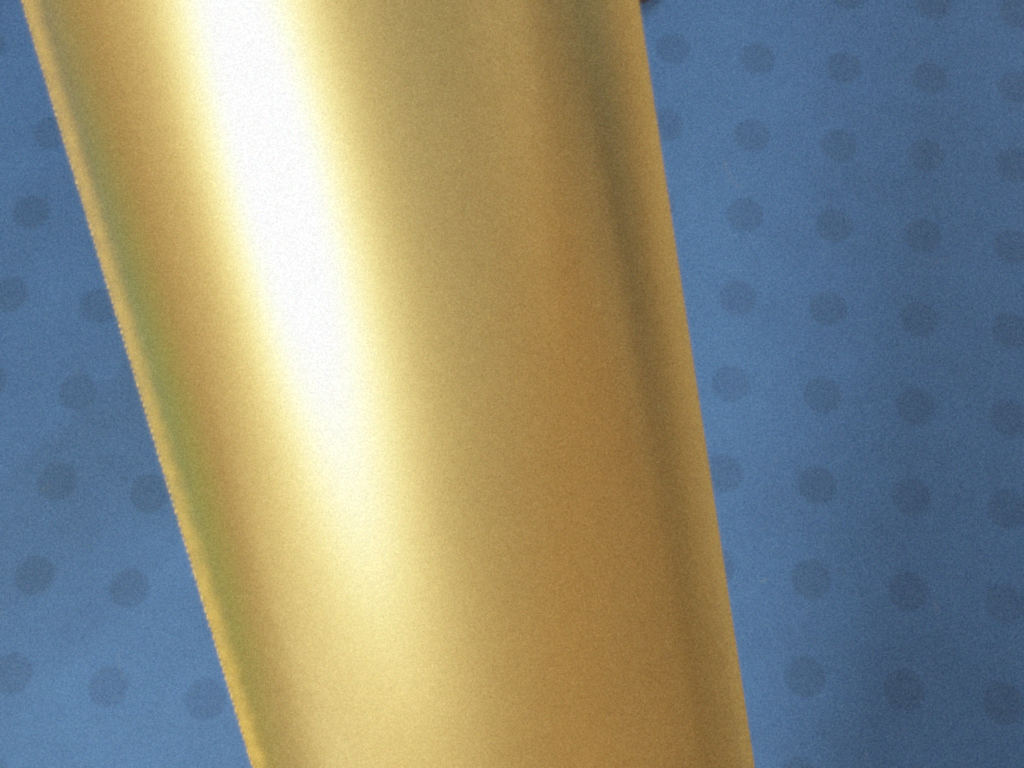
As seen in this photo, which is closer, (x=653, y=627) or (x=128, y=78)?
(x=128, y=78)

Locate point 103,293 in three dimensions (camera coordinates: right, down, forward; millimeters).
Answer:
(-159, -35, 489)

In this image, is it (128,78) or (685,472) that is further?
(685,472)

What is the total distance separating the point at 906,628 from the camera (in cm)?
45.3

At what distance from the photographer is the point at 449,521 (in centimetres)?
11.6

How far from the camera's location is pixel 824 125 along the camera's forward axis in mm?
509

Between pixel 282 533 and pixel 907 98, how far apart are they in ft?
1.49

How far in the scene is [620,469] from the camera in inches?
4.81

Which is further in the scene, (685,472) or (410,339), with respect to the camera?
(685,472)

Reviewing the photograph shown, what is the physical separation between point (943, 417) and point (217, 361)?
40.8cm

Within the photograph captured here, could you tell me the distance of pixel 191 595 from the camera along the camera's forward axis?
1.497 feet

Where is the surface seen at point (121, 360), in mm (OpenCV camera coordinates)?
(-150, -9, 481)

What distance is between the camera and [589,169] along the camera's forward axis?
114 millimetres

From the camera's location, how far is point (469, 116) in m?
0.11

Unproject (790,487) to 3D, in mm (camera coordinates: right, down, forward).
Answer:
(104, 39, 467)

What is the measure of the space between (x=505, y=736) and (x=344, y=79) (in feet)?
0.21

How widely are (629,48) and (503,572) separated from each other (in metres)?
0.05

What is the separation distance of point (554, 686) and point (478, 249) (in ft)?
0.14

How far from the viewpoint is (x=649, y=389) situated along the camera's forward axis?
12.4 cm

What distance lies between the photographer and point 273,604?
0.403 feet

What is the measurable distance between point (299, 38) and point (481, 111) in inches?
0.64
